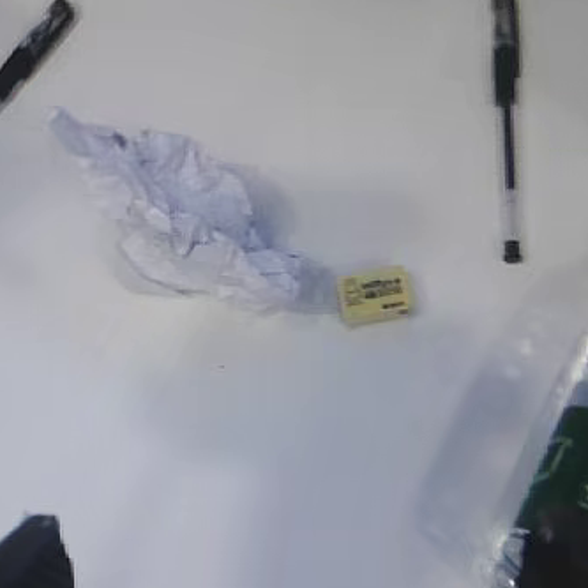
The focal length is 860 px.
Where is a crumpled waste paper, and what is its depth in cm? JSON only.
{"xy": [189, 219], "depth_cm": 36.3}
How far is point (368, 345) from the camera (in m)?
0.40
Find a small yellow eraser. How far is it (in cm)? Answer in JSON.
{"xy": [376, 295], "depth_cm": 39.3}
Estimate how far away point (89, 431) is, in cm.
39.7
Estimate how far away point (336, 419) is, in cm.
39.0
